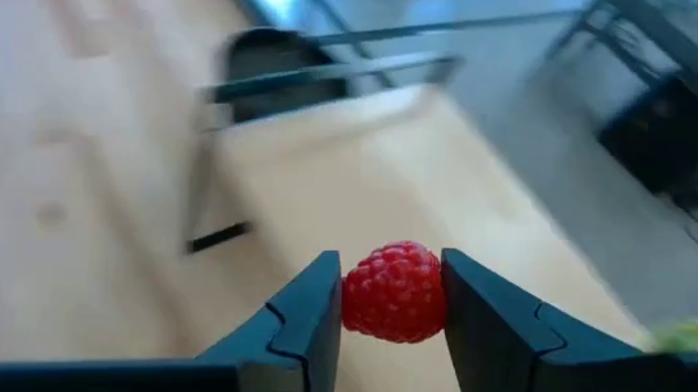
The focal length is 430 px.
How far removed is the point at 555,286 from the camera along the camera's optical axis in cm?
27.5

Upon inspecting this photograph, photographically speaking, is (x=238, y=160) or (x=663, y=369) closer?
(x=663, y=369)

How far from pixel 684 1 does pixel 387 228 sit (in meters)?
3.015

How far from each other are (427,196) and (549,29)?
3315mm

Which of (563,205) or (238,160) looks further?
(563,205)

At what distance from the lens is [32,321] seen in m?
0.290

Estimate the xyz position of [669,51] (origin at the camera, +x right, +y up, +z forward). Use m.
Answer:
(1.703, 0.766, 2.216)

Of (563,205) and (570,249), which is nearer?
(570,249)

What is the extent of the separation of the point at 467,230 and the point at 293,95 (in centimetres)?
18.5

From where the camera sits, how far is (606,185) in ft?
7.224

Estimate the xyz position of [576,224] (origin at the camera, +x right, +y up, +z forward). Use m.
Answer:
(1.053, -0.133, 1.945)

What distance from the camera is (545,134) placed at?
2.270 meters

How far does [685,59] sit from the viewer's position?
6.923 ft

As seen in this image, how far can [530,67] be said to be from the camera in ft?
8.608

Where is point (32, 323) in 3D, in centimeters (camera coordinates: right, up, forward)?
(-21.4, -8.6, 29.0)

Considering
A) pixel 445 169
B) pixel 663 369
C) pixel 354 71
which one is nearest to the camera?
pixel 663 369

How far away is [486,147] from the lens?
33.2 cm

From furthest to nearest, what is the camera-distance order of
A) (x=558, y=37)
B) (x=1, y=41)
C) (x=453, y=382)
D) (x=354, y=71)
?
(x=558, y=37)
(x=1, y=41)
(x=354, y=71)
(x=453, y=382)

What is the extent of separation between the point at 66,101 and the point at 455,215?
0.359 metres

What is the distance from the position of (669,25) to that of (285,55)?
2.706 meters

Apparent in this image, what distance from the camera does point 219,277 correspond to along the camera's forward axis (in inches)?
13.89

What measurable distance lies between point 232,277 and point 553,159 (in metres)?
2.161

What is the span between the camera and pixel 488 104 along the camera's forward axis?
7.367ft
